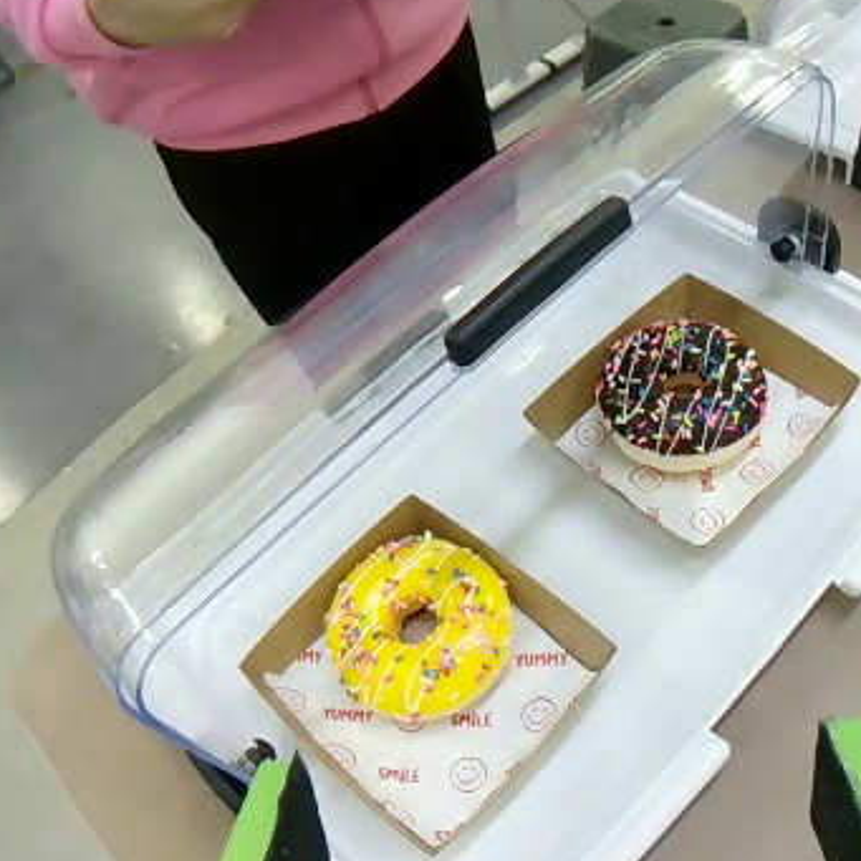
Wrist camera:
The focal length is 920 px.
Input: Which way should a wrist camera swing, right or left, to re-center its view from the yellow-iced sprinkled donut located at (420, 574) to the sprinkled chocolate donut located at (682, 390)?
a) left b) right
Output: b
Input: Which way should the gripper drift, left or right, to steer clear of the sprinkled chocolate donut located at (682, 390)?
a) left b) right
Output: a
